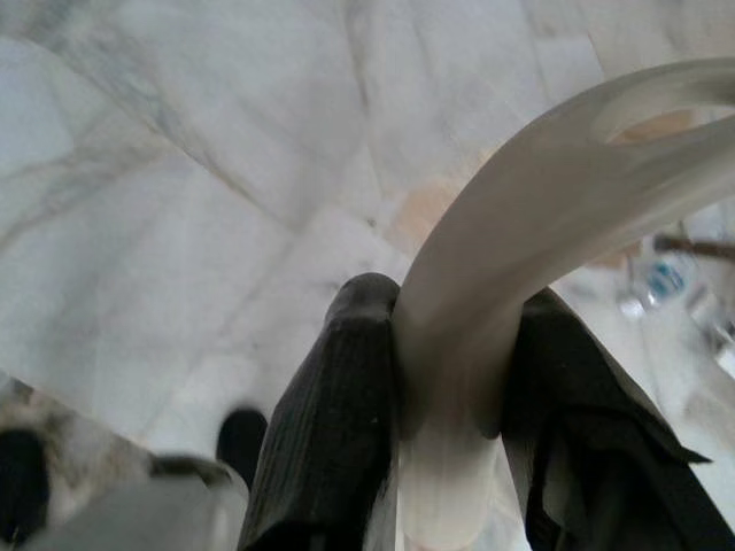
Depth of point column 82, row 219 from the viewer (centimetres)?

Looks like 64.0 cm.

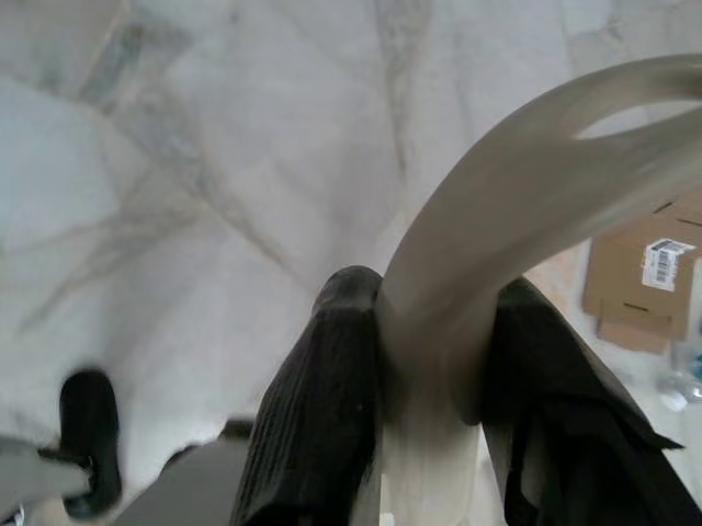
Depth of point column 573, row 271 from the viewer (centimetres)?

Looks like 70.1 cm.

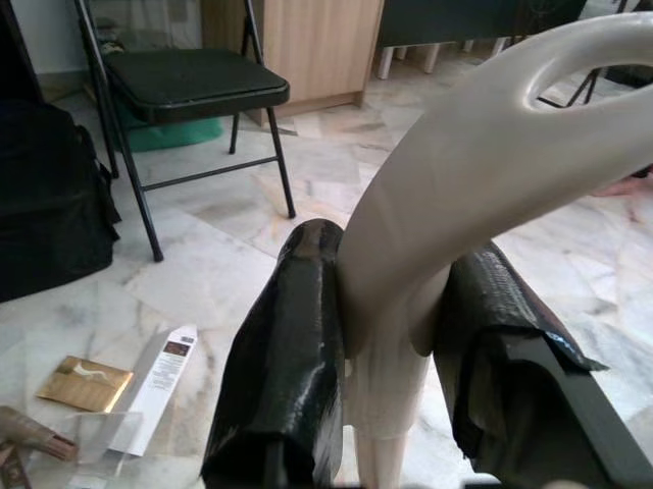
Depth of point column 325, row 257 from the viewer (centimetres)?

Looks like 7.1 cm.

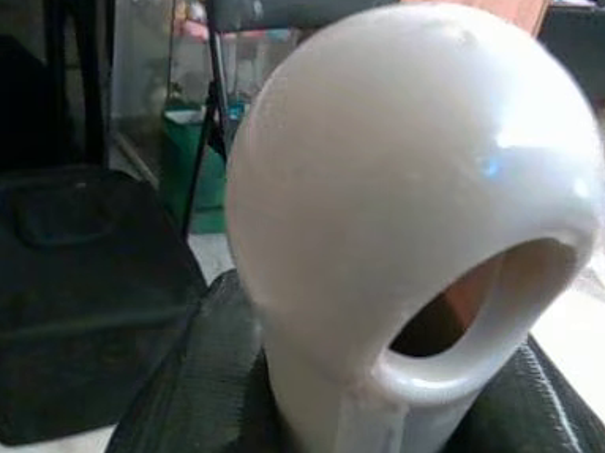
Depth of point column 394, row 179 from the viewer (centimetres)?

Looks like 5.3 cm.

